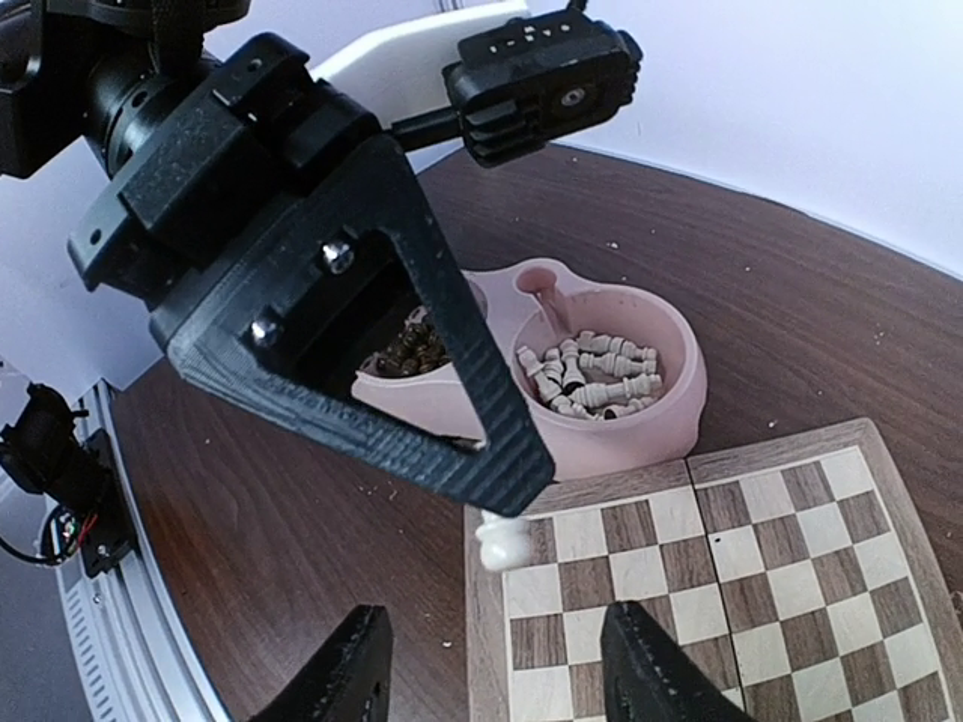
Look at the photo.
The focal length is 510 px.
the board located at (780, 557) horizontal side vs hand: Right
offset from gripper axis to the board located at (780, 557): 16 centimetres to the right and 11 centimetres down
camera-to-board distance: 24 centimetres
